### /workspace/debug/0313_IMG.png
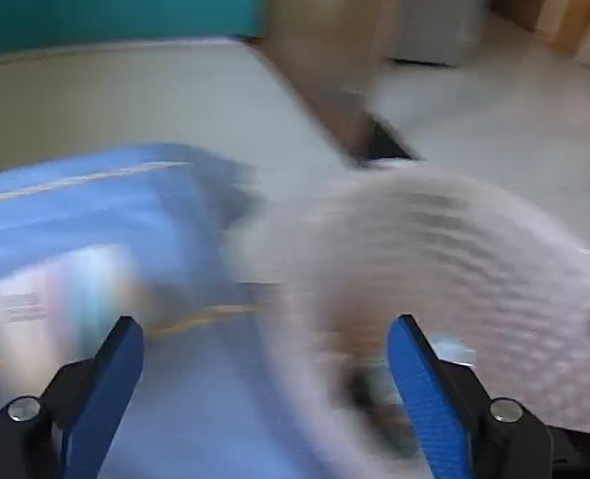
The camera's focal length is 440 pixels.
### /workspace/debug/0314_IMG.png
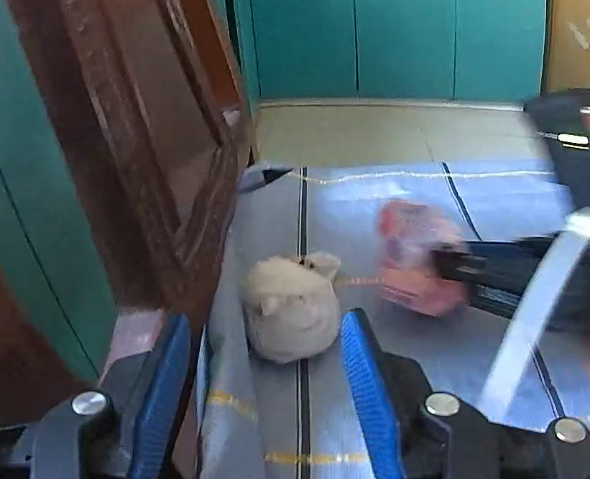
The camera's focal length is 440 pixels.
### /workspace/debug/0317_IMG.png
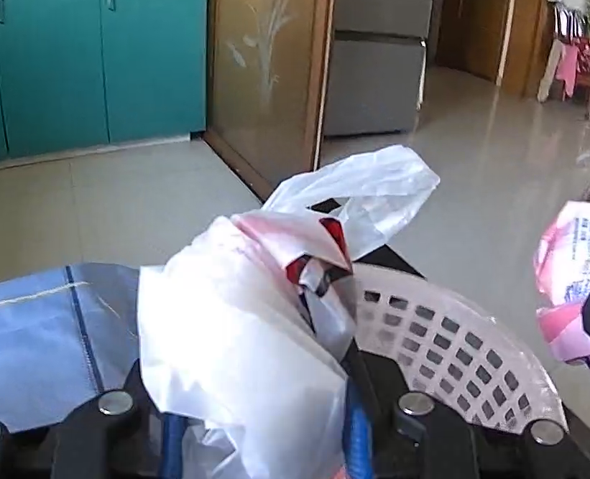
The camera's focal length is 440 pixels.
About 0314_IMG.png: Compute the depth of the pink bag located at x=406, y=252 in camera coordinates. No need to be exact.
0.3 m
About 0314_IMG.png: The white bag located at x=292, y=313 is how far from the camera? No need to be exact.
0.3 m
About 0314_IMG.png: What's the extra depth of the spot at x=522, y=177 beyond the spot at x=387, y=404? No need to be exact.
0.4 m
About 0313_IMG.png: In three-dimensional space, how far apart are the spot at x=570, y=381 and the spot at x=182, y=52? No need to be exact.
1.7 m
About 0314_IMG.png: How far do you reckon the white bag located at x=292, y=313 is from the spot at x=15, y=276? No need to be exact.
0.4 m
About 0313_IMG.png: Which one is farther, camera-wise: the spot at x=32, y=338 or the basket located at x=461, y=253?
the basket located at x=461, y=253
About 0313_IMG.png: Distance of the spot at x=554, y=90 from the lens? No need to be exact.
2.3 m
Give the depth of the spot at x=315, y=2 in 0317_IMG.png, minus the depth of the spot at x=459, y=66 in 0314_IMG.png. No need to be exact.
-0.7 m
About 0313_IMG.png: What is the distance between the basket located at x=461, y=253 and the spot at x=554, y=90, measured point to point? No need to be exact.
2.6 m
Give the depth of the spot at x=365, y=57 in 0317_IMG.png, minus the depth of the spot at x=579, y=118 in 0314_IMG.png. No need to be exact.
1.7 m
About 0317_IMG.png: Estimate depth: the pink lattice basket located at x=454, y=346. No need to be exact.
0.3 m
